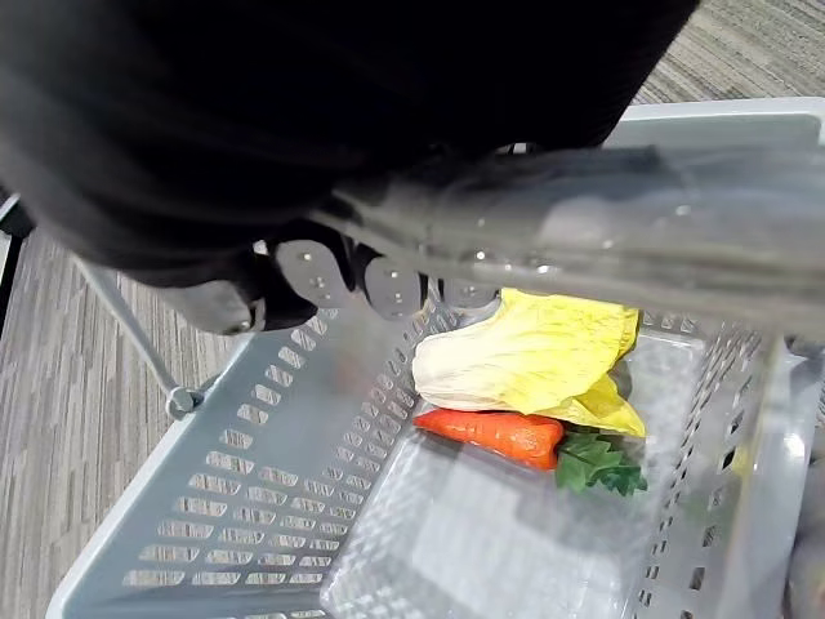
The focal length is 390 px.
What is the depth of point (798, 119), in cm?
13.6
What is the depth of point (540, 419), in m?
0.283
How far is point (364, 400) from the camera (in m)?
0.297
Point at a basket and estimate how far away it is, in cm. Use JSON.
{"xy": [293, 499], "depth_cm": 26.7}
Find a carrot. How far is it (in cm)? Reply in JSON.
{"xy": [525, 439], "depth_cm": 28.4}
